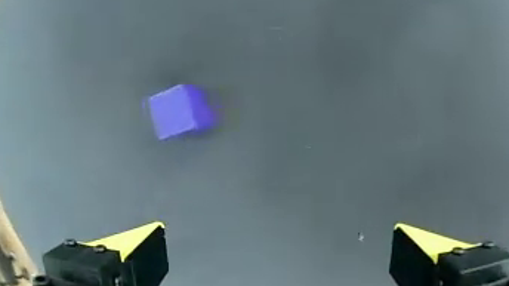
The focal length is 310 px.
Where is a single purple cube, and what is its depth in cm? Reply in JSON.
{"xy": [181, 111], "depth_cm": 19.1}
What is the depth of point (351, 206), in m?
0.204
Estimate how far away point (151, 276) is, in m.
0.090
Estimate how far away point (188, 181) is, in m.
0.223
